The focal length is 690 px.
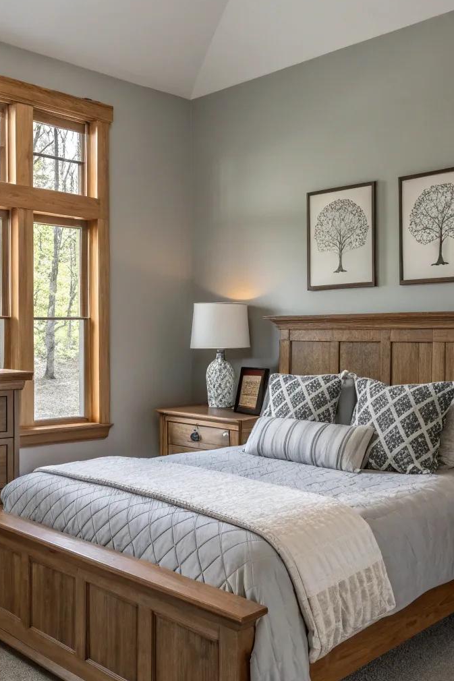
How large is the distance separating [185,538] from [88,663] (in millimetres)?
601

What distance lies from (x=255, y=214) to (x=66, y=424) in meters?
1.87

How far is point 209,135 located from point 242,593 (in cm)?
380

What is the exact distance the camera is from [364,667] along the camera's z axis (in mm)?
2623

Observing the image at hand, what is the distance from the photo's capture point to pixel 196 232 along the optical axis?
16.8 feet

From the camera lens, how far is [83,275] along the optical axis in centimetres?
461

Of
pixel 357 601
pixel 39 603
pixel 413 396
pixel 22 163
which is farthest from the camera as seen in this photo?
pixel 22 163

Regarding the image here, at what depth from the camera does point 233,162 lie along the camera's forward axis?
4852 millimetres

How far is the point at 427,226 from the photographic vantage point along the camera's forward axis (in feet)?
12.3

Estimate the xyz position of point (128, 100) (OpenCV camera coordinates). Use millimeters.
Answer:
(-671, -1638, 4743)

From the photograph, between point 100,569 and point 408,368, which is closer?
point 100,569

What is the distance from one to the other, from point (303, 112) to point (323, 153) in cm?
33

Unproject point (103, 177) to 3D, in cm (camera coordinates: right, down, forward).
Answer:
(-81, -107, 458)

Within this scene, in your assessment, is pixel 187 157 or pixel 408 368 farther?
pixel 187 157

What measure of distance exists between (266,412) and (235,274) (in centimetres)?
136

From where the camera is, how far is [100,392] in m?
4.54

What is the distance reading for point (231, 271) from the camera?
486cm

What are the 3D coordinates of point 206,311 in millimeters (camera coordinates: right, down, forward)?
(-131, -185, 4479)

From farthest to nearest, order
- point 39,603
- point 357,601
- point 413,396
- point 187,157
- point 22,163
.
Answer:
point 187,157 → point 22,163 → point 413,396 → point 39,603 → point 357,601

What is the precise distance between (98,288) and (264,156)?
141 centimetres

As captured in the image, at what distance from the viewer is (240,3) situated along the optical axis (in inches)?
170

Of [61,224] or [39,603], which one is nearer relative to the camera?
[39,603]

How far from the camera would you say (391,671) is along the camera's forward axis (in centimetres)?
259
